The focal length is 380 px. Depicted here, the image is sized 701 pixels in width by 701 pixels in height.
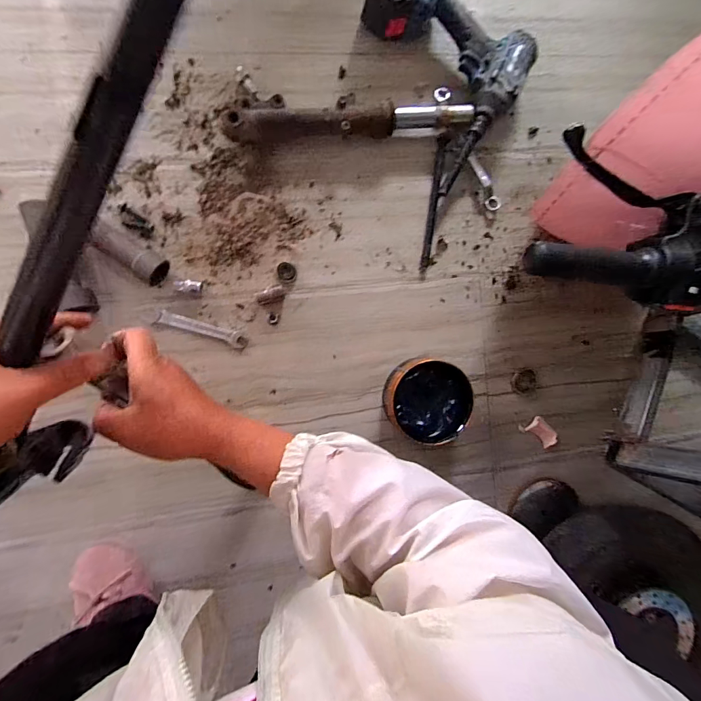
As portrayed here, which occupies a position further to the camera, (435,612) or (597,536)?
(597,536)

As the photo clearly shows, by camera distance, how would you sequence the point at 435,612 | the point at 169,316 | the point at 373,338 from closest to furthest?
1. the point at 435,612
2. the point at 169,316
3. the point at 373,338

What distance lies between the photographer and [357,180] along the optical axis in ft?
1.88

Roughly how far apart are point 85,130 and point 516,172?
603 mm

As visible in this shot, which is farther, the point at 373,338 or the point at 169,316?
the point at 373,338

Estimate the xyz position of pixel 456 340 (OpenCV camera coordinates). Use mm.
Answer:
(171, -16, 617)

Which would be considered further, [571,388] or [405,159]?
[571,388]

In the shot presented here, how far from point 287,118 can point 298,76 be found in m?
0.09

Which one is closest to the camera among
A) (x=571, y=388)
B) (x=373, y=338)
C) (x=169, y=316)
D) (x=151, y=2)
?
(x=151, y=2)

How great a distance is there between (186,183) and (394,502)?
1.643ft

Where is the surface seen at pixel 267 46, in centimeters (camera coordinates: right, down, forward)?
(-12.3, -44.9, 56.5)

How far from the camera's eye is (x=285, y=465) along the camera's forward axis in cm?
30.9

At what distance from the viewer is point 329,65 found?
0.56m

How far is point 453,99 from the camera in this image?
0.58 meters

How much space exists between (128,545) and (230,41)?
0.74m

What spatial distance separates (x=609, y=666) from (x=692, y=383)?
0.73 m

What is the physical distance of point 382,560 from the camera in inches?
11.76

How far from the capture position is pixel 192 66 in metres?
0.53

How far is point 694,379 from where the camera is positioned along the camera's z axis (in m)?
0.70

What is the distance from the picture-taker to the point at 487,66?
544mm

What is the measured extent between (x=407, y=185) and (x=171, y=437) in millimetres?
485

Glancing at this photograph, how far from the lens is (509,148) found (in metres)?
0.60

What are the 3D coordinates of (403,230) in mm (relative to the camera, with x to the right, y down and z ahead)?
(81, -185, 589)
